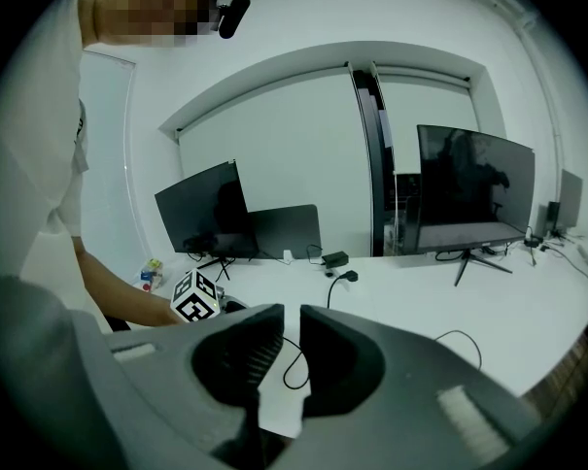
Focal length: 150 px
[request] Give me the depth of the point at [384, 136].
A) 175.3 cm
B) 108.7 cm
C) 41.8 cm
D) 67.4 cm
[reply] D
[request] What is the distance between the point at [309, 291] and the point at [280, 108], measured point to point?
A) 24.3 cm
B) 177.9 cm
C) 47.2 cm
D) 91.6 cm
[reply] D
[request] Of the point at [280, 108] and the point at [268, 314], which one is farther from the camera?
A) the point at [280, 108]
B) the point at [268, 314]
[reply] A
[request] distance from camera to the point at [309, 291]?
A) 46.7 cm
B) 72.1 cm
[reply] A
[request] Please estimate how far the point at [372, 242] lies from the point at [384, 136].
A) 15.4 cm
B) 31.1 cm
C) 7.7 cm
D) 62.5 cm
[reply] D
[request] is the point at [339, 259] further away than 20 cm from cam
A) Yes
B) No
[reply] A
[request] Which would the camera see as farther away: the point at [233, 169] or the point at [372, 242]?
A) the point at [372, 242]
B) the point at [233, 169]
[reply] A
